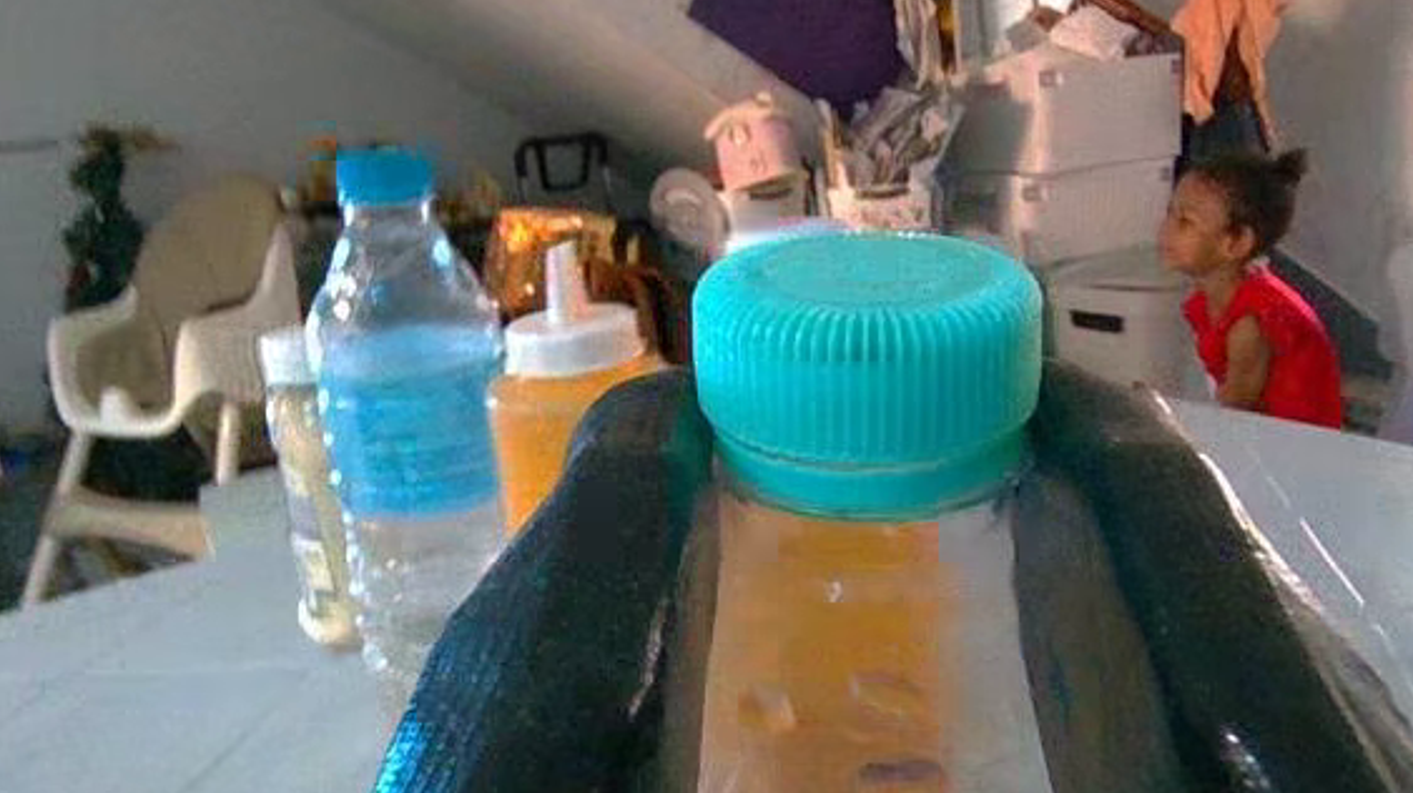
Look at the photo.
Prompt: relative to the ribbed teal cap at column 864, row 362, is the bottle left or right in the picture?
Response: left

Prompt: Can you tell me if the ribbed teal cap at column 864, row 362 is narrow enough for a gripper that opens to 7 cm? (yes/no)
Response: yes

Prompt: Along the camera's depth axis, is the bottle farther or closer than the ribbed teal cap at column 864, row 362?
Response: farther

